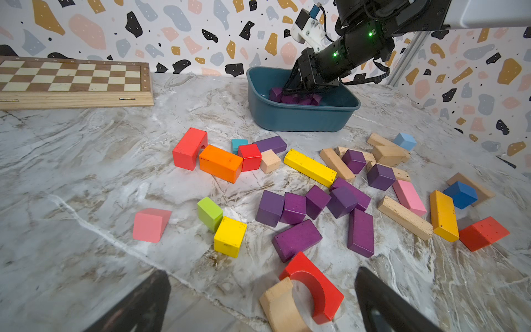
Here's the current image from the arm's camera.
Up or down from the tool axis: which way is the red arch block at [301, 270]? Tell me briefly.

Shift down.

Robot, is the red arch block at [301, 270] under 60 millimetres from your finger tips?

no

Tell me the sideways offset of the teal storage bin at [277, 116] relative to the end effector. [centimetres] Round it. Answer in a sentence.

The left/right gap between the gripper fingers and the teal storage bin at [277, 116] measures 3 centimetres to the right.

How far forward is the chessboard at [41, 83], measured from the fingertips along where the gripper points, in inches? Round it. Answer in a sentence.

Counting only the direction the gripper points, the chessboard at [41, 83] is ahead of the jaw tips by 10 inches.

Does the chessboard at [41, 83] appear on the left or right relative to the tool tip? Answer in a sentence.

The side of the gripper that the chessboard at [41, 83] is on is the left.

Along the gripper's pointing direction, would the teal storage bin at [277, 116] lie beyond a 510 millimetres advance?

no

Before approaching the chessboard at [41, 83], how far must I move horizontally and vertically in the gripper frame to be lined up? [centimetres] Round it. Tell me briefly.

Move 34 centimetres to the left and 7 centimetres up.

